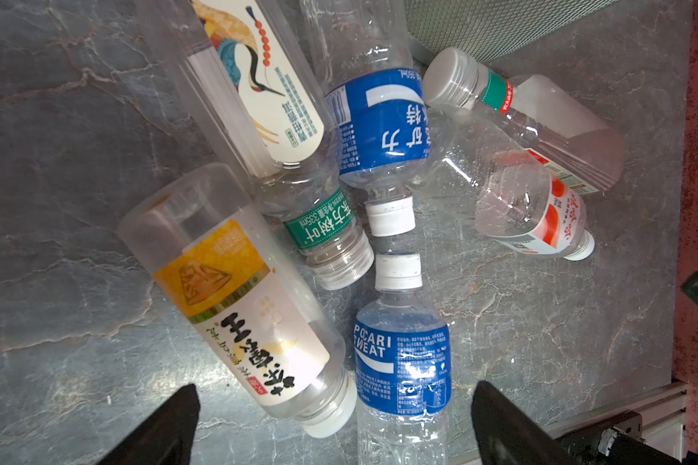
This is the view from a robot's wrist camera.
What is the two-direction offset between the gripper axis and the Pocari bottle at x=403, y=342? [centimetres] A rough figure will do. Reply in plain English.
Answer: The alignment correction needed for the Pocari bottle at x=403, y=342 in gripper coordinates is 4 centimetres right and 4 centimetres down.
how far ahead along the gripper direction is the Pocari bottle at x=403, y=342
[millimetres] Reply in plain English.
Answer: The remaining forward travel before the fingers are even with the Pocari bottle at x=403, y=342 is 66 millimetres.
